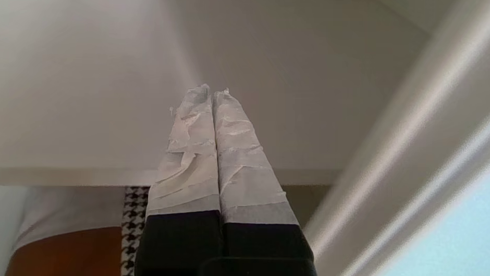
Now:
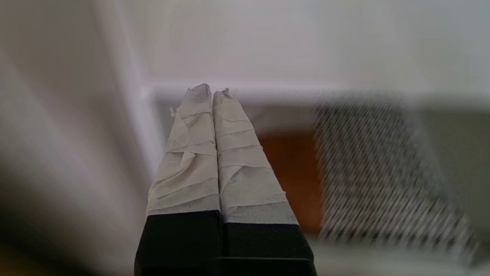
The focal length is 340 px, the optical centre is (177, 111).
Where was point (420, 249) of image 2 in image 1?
out of view
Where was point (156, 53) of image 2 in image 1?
out of view
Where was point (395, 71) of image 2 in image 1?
[149, 141]
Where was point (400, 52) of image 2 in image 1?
[163, 117]
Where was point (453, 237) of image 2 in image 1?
out of view
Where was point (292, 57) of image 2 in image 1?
[8, 120]
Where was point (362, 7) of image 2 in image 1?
[131, 64]
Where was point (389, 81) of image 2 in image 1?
[137, 155]
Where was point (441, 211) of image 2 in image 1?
out of view
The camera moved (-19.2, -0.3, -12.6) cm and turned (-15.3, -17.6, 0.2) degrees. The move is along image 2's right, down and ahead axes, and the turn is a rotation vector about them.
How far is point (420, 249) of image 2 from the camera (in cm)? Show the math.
Same point in image 1: out of view, so can't triangulate
Depth ≈ 59.6 cm
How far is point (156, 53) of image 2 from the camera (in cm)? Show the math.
Same point in image 1: out of view, so can't triangulate
Depth ≈ 42.6 cm
